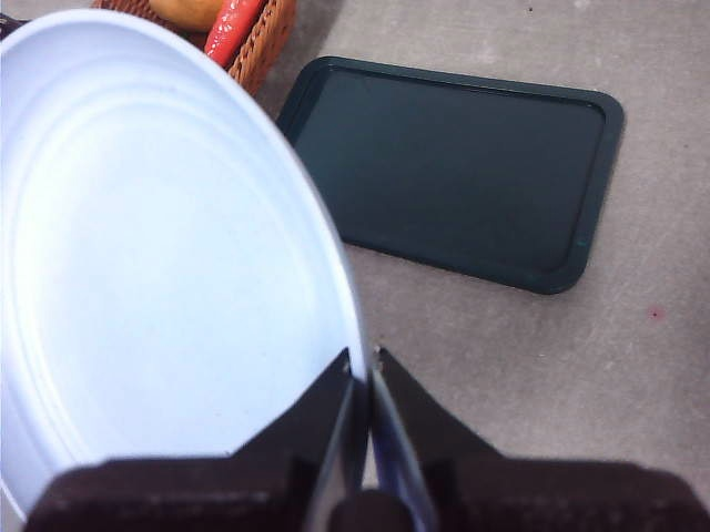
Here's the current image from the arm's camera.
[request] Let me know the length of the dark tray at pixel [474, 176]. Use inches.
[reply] 11 in
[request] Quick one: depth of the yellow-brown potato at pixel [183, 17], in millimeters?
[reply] 459 mm
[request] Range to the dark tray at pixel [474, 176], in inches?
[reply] 15 in
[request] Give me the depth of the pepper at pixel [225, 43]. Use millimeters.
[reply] 432 mm
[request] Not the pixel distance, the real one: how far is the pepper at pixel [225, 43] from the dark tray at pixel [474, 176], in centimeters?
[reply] 24 cm
